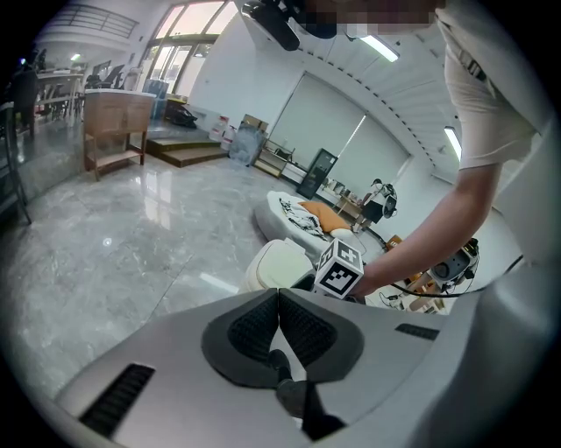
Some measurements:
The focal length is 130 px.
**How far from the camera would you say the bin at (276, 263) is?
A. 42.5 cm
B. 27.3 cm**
A

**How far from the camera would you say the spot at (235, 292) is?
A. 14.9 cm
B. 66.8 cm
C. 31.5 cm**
B

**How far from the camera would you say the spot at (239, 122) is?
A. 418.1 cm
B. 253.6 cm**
B

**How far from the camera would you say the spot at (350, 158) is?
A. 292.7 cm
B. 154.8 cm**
A

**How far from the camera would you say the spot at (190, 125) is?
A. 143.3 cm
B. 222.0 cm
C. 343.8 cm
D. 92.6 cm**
B

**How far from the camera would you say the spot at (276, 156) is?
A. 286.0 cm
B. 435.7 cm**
A

